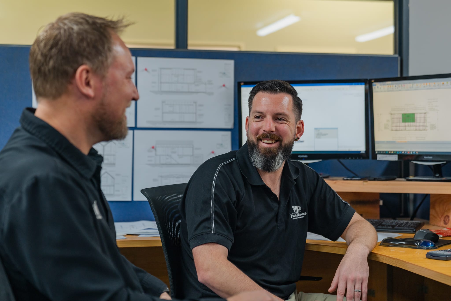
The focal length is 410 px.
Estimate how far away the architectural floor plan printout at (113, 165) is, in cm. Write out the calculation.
Edge pixels: (129, 129), (128, 201)
Actual span ≈ 35.2 cm
Apparent span = sqrt((129 - 128)^2 + (201 - 129)^2) = 72 px
Distance from the camera = focal length * actual span / apparent span = 410 * 35.2 / 72 = 200.4 cm
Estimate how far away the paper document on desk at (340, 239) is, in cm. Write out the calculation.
Edge pixels: (307, 235), (399, 235)
Actual span ≈ 36.0 cm
Apparent span = 399 - 307 = 92 px
Distance from the camera = focal length * actual span / apparent span = 410 * 36.0 / 92 = 160.4 cm
